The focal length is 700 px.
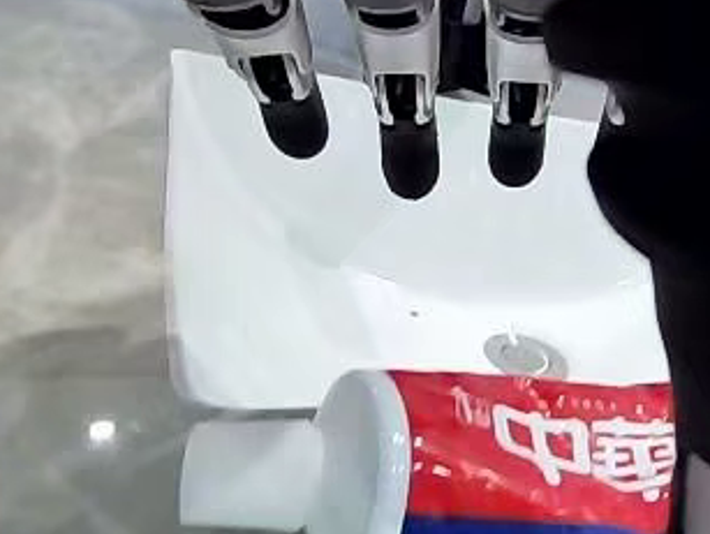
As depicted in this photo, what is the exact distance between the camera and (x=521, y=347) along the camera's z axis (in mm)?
433

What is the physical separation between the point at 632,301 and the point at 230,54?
42.5 centimetres

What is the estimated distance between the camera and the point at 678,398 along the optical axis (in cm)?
5.5

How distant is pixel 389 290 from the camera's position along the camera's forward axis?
17.85 inches

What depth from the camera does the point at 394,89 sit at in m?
0.17

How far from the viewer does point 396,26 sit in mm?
148

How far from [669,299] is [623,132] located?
0.045ft

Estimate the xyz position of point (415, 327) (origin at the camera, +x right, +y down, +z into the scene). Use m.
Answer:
(0.036, 0.037, 0.425)

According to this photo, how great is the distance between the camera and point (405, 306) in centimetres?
44.0

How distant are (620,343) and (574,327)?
0.110ft

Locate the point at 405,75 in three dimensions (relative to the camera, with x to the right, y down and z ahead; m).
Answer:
(0.012, -0.045, 0.165)

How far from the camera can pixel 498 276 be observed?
486 millimetres

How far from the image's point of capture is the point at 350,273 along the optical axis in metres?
0.46

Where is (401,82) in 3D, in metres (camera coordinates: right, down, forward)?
(0.011, -0.044, 0.168)

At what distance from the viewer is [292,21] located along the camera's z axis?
0.15 metres
